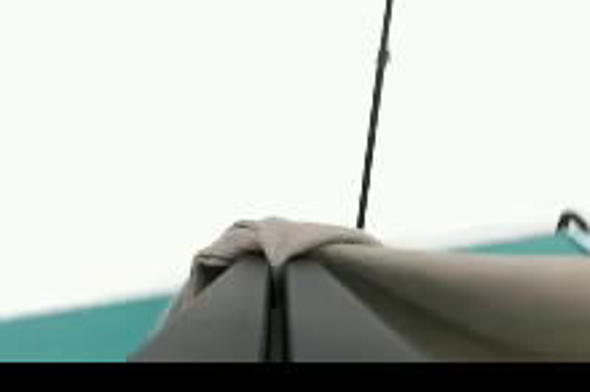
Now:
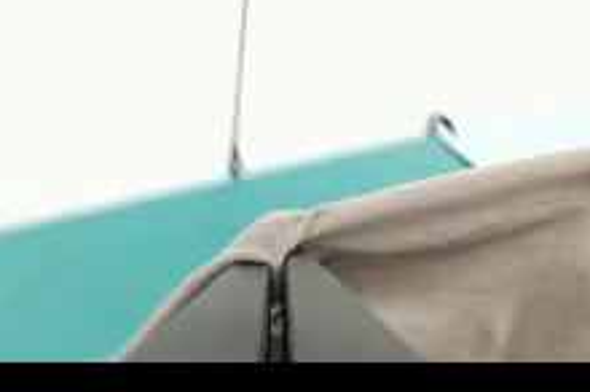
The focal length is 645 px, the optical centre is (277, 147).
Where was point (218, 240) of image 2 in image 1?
hidden
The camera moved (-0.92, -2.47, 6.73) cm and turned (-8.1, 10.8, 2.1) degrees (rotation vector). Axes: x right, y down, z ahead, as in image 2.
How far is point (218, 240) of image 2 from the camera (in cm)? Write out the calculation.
Match in image 1: hidden, so can't triangulate
Depth ≈ 111.2 cm
